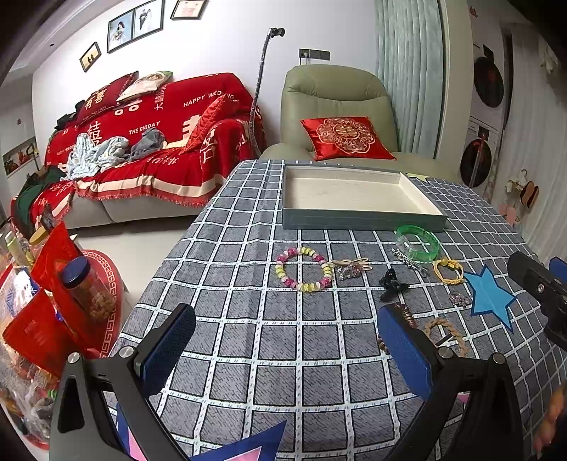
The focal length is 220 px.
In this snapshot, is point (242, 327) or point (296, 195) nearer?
point (242, 327)

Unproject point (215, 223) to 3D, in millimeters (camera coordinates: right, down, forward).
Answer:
(-113, -31, 339)

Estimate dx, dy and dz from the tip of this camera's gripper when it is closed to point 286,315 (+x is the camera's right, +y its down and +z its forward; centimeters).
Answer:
(0.1, 3.8, 7.9)

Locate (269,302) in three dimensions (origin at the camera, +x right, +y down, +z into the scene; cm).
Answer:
(-1.7, 6.3, 22.3)

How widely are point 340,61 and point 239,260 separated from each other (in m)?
1.945

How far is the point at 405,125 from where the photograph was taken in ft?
3.836

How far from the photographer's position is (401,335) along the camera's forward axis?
0.079 meters

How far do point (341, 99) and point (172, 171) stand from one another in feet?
3.615

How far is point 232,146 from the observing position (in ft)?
2.968

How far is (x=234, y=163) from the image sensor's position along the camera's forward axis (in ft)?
3.120

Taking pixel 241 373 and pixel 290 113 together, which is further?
pixel 290 113

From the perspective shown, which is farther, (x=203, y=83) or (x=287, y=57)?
(x=287, y=57)

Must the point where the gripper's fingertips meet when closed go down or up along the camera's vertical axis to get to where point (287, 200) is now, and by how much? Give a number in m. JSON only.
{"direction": "up", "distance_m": 0.110}

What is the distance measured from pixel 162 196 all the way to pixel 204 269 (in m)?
0.961

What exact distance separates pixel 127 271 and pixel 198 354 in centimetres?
115.5

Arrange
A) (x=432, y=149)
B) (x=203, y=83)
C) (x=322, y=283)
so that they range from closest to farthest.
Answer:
(x=322, y=283), (x=432, y=149), (x=203, y=83)

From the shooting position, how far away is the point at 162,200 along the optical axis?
1034mm

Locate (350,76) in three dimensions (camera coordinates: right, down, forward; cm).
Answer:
(42.5, -109.7, 109.3)

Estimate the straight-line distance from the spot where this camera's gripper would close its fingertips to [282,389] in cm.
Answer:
8.7

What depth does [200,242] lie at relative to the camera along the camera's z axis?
0.301 meters

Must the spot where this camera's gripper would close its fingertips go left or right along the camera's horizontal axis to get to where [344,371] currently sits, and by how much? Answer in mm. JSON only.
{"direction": "right", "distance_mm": 51}

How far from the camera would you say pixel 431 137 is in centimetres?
102.5

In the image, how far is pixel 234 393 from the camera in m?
0.145

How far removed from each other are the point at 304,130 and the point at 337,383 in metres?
1.275

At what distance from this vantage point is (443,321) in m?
0.186

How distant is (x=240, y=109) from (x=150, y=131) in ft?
2.217

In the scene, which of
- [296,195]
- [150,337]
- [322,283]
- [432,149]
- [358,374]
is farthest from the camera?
[432,149]
